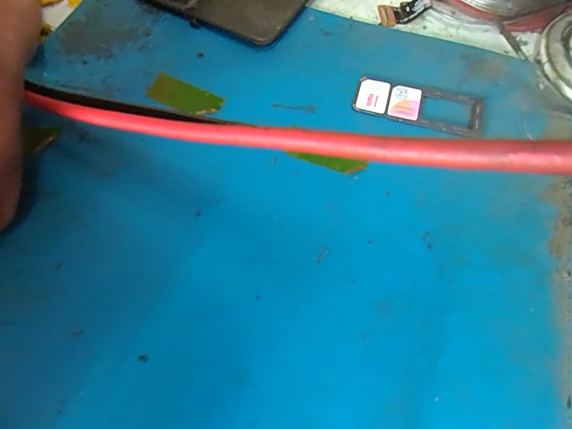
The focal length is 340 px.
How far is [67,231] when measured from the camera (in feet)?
0.284

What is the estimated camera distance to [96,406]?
0.070 meters

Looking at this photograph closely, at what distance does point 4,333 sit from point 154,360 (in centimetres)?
3.4

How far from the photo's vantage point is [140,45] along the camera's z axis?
114 millimetres

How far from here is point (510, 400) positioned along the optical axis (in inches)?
2.84

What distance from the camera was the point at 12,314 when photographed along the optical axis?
3.04 inches

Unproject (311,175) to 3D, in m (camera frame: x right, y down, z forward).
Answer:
(0.007, -0.011, 0.095)

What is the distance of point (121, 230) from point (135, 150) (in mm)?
23

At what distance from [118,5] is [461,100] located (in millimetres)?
120

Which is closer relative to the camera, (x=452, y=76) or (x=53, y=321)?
(x=53, y=321)

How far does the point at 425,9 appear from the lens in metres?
0.118

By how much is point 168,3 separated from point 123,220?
80mm

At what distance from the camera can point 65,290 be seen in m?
0.080

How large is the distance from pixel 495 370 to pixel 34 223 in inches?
4.49

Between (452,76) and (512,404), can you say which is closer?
(512,404)

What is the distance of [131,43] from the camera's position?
0.114 m

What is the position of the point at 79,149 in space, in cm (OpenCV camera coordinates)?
(-5.8, -1.8, 9.6)

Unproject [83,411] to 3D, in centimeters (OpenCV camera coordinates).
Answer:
(-4.1, 4.0, 7.0)

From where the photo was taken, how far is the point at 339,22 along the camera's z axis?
4.70 inches

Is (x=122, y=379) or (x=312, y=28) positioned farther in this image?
(x=312, y=28)
